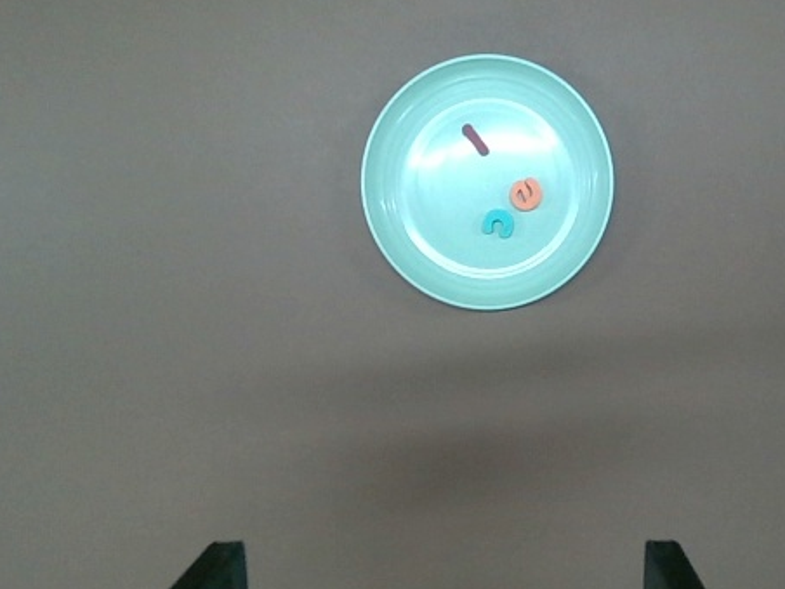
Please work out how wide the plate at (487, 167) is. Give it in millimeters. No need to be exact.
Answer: Close to 197mm.
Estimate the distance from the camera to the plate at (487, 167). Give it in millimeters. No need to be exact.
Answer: The depth is 543mm.
